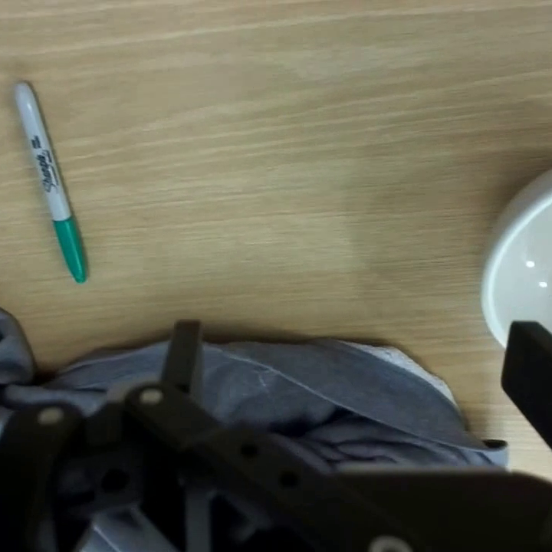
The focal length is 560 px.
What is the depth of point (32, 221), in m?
0.381
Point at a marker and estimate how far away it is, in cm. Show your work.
Position in the image: (66, 228)
Endpoints: (21, 82), (82, 282)
Apparent size = sqrt((82 - 21)^2 + (282 - 82)^2) = 209 px
Physical size: about 13.5 cm
Depth = focal length * physical size / apparent size = 560 * 13.5 / 209 = 36.2 cm
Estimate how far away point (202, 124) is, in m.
0.329
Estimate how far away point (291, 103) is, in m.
0.316
